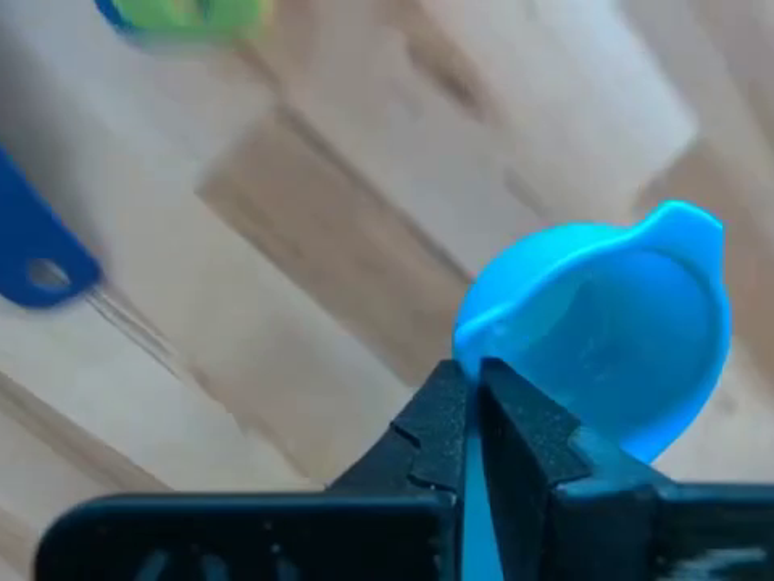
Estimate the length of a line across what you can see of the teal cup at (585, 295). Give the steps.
Actual span ≈ 5.7 cm
Endpoints: (500, 256), (724, 359)
Span in pixels = √((724 − 500)² + (359 − 256)²) = 247 px
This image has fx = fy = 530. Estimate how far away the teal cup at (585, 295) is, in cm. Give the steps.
Distance from the camera = focal length × actual span ÷ span in pixels = 530 × 5.7 ÷ 247 = 12.2 cm
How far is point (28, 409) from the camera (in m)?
0.174
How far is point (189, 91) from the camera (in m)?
0.153
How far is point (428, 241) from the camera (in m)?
0.175
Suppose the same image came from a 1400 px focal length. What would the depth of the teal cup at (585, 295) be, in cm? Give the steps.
Distance from the camera = focal length × actual span ÷ span in pixels = 1400 × 5.7 ÷ 247 = 32.3 cm
